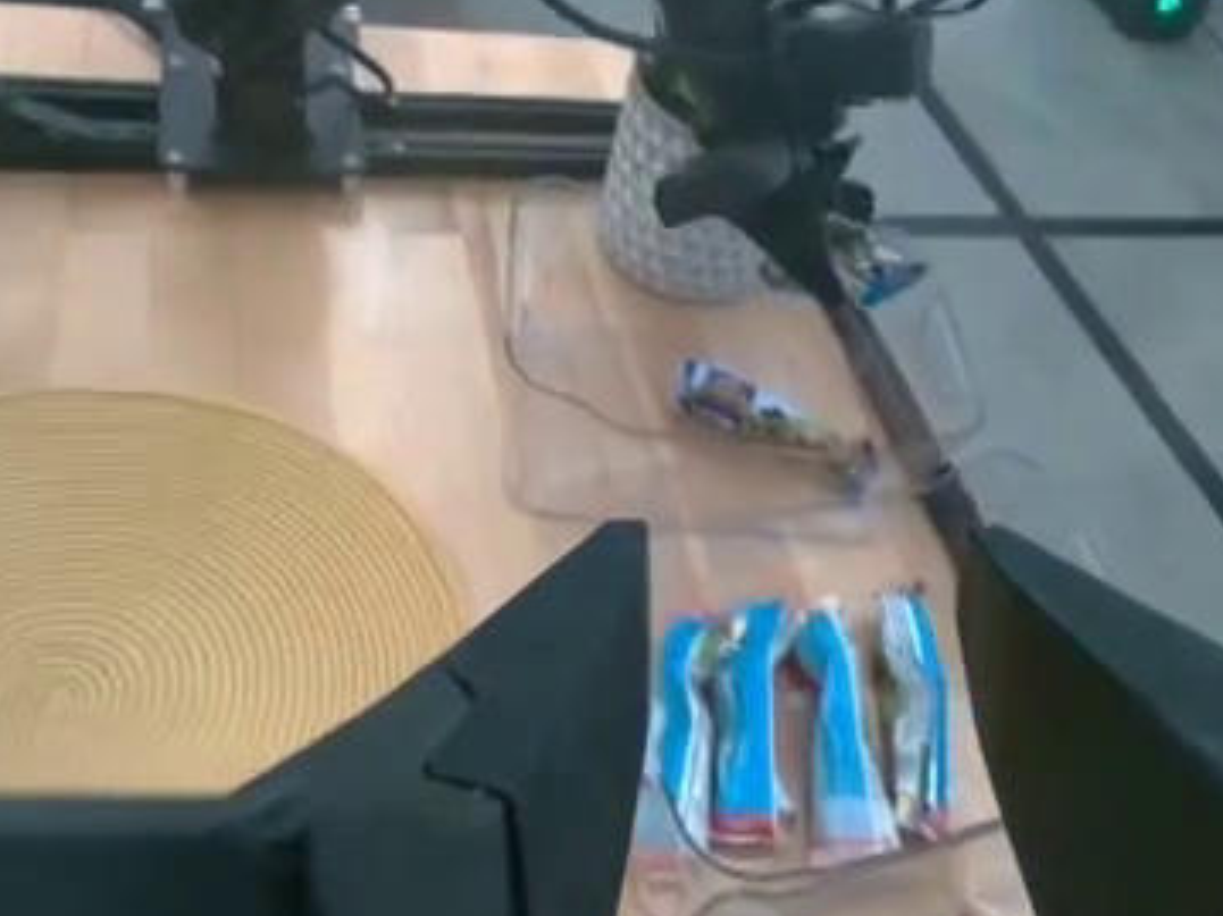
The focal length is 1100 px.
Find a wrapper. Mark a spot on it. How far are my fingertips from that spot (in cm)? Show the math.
Where the fingertips would meet: pixel (791, 591), depth: about 10.9 cm
Wrapper: pixel (853, 818), depth: about 51.2 cm
Forward = object depth - fingertip depth = 51.2 - 10.9 = 40.3 cm
Right of the fingertips: about 6.8 cm
Down from the fingertips: about 17.5 cm
Distance = sqrt(forward^2 + right^2 + down^2) = sqrt(40.3^2 + 6.8^2 + 17.5^2) = 44.5 cm
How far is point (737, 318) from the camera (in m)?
0.752
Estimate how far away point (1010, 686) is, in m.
0.091
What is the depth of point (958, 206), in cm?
250.5
